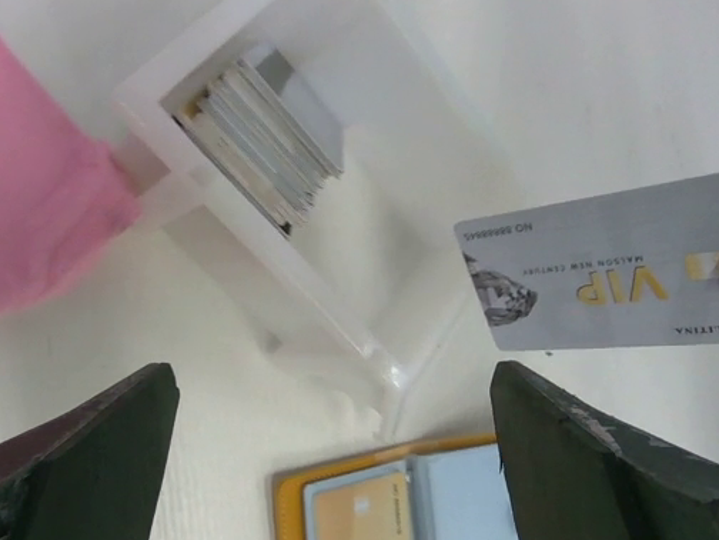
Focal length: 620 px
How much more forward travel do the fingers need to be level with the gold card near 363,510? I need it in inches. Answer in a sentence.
Looking down the gripper's axis, the fingertips are behind the gold card near 363,510 by 1.1 inches.
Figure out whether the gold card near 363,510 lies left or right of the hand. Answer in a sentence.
Horizontally, the gold card near 363,510 is offset from the gripper to the right.
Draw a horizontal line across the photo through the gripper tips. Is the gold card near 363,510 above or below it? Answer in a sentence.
The gold card near 363,510 appears below the gripper tips in the photo.
